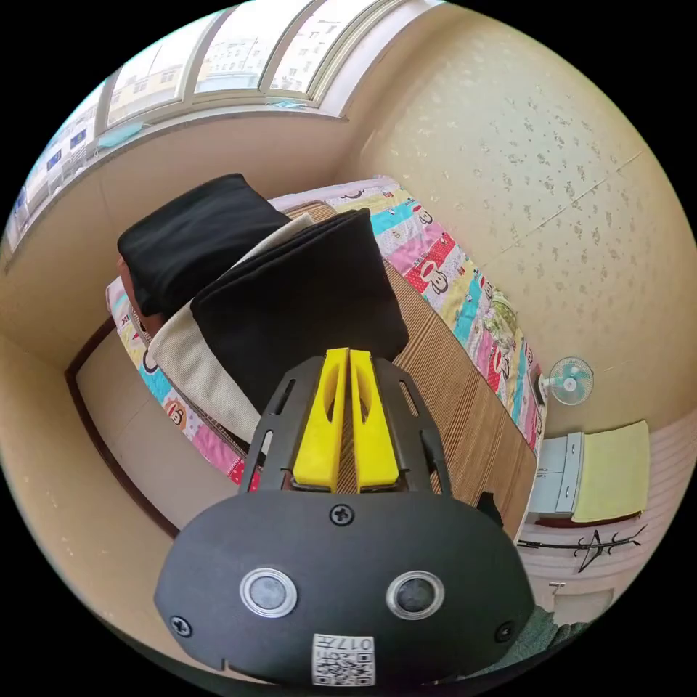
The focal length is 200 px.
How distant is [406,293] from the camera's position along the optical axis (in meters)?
0.87

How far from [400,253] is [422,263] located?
0.15 m

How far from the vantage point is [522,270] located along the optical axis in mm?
1108

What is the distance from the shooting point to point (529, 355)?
136.0cm

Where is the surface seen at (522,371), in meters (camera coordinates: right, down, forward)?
(1.273, 0.130, 1.229)

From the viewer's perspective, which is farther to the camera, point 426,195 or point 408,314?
point 426,195

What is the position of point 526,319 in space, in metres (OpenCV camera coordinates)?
(1.406, -0.284, 1.302)

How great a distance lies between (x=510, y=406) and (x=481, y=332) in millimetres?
501

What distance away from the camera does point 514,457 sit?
2.999 feet

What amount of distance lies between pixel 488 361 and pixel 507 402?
0.967 feet

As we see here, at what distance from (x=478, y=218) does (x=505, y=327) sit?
2.584ft

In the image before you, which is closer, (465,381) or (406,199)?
(465,381)

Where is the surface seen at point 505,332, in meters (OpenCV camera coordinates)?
(1.033, -0.143, 1.161)

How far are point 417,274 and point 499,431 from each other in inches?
37.36

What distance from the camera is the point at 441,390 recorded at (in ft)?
2.60

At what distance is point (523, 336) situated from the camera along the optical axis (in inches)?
54.79

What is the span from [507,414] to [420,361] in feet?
2.50

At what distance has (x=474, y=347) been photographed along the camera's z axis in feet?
3.32

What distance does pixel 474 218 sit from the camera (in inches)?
43.52

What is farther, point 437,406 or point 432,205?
point 432,205

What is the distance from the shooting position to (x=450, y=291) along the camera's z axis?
1043 mm
